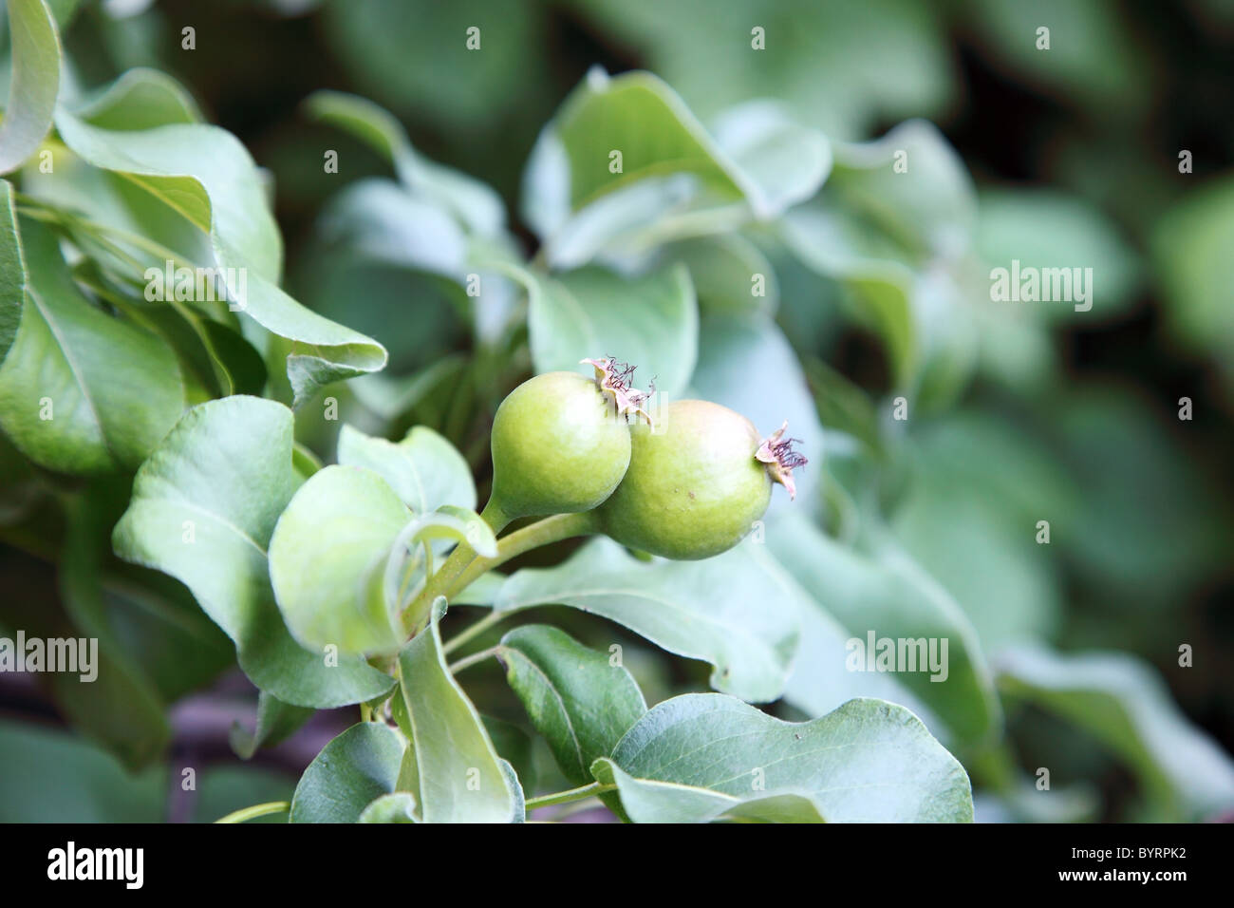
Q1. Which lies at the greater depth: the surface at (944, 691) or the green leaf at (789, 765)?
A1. The surface at (944, 691).

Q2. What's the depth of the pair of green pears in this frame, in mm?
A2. Around 259 mm.

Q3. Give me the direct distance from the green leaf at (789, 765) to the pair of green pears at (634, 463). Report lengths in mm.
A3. Around 63 mm.

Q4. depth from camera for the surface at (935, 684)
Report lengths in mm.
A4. Around 380 mm.

